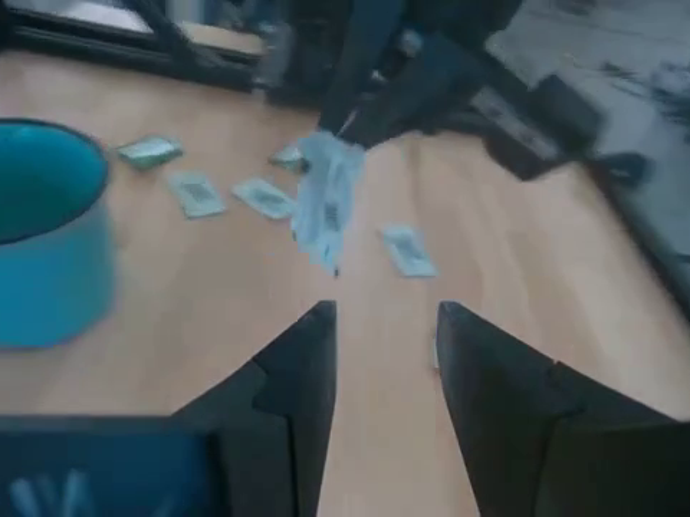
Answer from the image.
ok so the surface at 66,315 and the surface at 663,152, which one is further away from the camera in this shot The surface at 663,152.
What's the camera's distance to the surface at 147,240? Approximately 348mm.
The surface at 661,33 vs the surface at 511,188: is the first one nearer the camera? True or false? False.
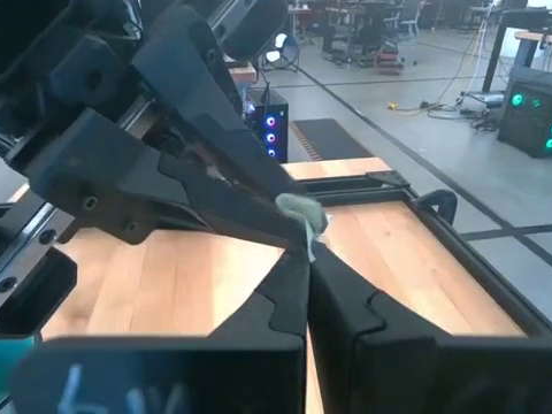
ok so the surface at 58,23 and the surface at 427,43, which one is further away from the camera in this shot The surface at 427,43.
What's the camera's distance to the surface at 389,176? Approximately 683mm.
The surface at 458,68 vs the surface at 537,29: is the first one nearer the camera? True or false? False.
